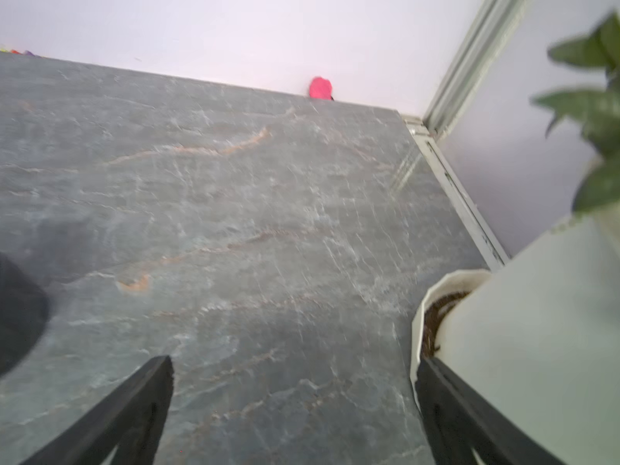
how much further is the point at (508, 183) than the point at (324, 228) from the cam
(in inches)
by 3.8 inches
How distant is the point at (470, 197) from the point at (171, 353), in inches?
Estimated: 13.7 inches.
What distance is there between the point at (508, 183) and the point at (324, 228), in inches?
About 10.1 inches, straight-line.
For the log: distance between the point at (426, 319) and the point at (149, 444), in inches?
Looks like 7.4 inches.
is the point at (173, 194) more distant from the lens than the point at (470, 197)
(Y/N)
N.
